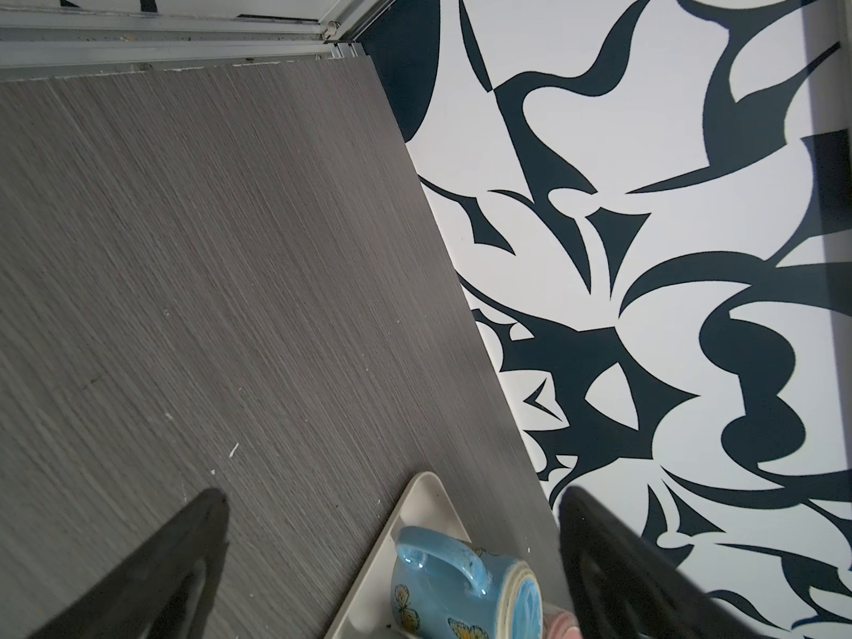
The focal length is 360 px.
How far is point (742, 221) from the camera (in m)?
0.367
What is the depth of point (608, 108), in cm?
37.5
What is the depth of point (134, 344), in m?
0.218
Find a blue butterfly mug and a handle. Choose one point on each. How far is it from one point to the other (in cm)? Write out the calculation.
Blue butterfly mug: at (463, 593), depth ≈ 29.4 cm
Handle: at (420, 542), depth ≈ 31.2 cm
Gap across the image ≈ 4.4 cm
Depth gap = 31.2 - 29.4 = 1.8 cm
Straight-line distance = sqrt(gap across the image^2 + depth gap^2) = sqrt(4.4^2 + 1.8^2) = 4.8 cm
